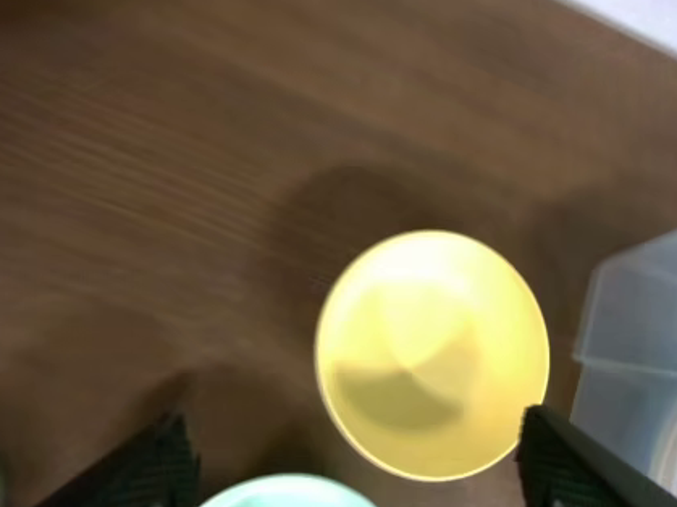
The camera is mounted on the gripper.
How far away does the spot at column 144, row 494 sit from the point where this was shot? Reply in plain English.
The estimated depth of the spot at column 144, row 494 from the camera is 76 mm.
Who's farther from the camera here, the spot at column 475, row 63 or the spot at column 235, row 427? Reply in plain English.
From the camera's viewpoint, the farther of the spot at column 475, row 63 and the spot at column 235, row 427 is the spot at column 475, row 63.
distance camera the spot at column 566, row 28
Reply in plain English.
In camera coordinates, the spot at column 566, row 28 has a depth of 361 mm.
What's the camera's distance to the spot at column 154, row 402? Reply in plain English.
The image puts the spot at column 154, row 402 at a depth of 272 mm.
